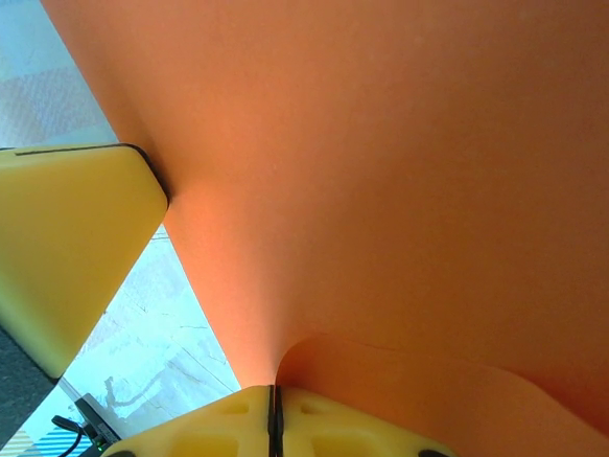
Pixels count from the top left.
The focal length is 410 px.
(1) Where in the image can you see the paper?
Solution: (379, 187)
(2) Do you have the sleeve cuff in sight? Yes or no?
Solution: no
